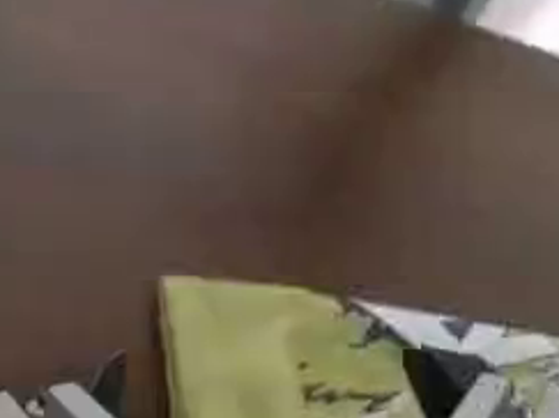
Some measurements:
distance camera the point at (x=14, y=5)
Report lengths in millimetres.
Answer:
419 mm, roughly.
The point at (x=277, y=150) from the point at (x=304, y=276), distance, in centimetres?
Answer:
Approximately 8.4 cm.
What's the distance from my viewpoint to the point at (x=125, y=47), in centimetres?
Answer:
About 43.1 cm.
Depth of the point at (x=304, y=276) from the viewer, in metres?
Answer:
Approximately 0.374 m.
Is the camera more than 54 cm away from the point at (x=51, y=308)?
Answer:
Nope.
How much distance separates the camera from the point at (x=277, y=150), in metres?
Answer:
Its depth is about 0.424 m.
